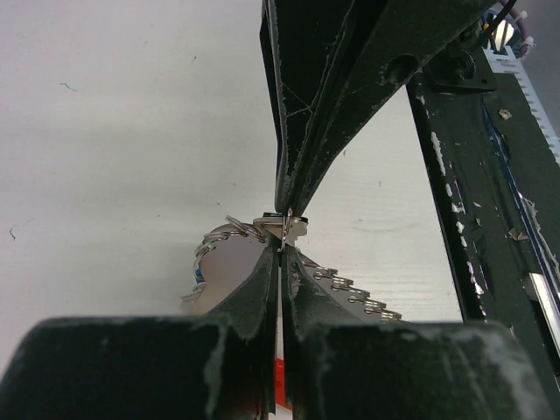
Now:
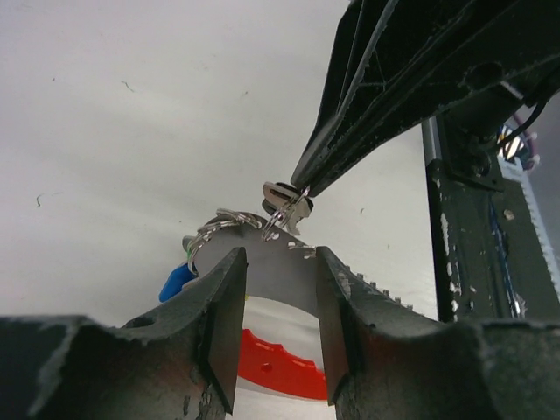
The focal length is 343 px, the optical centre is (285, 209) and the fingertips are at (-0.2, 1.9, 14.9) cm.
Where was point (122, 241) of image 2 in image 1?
[111, 252]
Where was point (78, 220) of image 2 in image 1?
[58, 242]
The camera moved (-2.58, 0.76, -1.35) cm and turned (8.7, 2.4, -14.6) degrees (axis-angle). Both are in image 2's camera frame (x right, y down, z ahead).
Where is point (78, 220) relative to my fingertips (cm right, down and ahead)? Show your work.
Same point in image 1: (58, 242)
Lens distortion: small
Corrected for the turn = (58, 242) rotated by (-8.7, -2.4, 14.6) degrees = (26, 233)
Shift in x = 26 - 78 = -52 px
Pixels from centre = 26 - 285 = -259 px
Depth = (focal length * move right - pixels from centre * move ahead) / shift = (343 * (-2.58) - (-259) * (-1.35)) / (-52) = (-884.94 - 349.65) / (-52) = -1234.59 / (-52) = 23.7 cm
Right of the camera: about -14.5 cm
Down from the camera: about 0.7 cm
Offset = (right, down, depth) - fingertips = (-14.5, 0.7, 23.7) - (-0.2, 1.9, 14.9) = (-14.3, -1.2, 8.8) cm
Would the fingertips close on that exact spot? no
